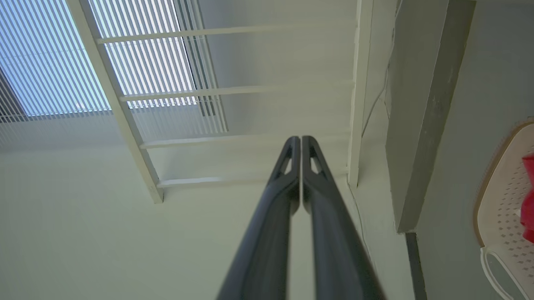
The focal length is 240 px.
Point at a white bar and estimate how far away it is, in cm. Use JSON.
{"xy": [238, 90], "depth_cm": 81.4}
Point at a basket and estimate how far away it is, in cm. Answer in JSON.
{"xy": [506, 186], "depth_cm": 41.5}
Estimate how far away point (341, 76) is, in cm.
105.6
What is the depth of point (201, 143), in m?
0.96
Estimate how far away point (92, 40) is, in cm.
72.6
